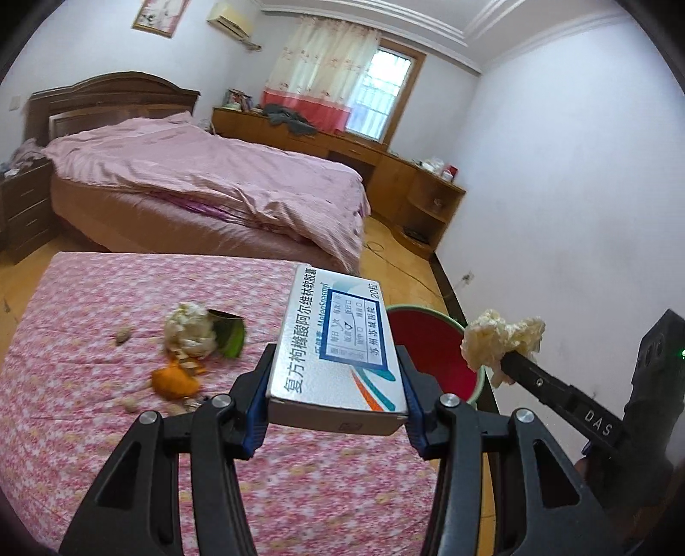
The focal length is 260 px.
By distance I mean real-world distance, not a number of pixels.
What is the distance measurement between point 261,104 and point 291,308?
373.3 centimetres

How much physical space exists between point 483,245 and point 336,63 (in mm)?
2834

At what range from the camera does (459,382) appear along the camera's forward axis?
461mm

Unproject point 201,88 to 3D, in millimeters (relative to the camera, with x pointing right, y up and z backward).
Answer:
(-1620, 2288, -2150)

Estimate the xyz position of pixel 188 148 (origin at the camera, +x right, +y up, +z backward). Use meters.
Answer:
(-1.018, 0.910, -1.397)

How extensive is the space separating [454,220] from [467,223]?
0.27m

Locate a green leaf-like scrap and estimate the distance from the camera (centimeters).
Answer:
[229, 338], 30.3 centimeters

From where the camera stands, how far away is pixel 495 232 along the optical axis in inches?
60.30

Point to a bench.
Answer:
(86, 428)

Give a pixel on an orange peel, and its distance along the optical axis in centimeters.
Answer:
(174, 381), 22.7 centimeters

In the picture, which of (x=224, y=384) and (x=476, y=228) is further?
(x=476, y=228)

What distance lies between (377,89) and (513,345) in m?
3.72

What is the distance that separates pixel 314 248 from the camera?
0.86 meters

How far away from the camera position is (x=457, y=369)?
19.02 inches

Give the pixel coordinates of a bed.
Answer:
(206, 179)

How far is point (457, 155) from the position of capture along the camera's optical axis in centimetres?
257.6

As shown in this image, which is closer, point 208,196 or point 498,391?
point 208,196

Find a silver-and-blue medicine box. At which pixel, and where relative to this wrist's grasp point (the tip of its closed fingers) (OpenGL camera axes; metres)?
(338, 342), offset (0.000, 0.010, 0.025)

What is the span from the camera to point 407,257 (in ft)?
8.03

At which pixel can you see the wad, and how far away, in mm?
(501, 338), 159 mm

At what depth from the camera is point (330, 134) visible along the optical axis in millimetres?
2752

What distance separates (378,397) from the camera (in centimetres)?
8.6

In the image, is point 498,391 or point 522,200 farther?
point 522,200
